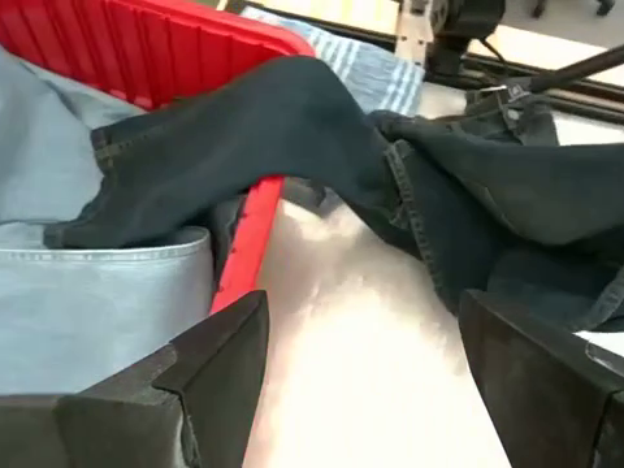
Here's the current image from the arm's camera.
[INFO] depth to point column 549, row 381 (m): 0.068
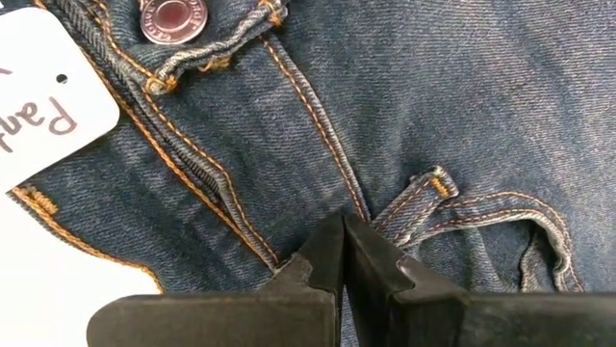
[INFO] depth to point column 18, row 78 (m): 0.085
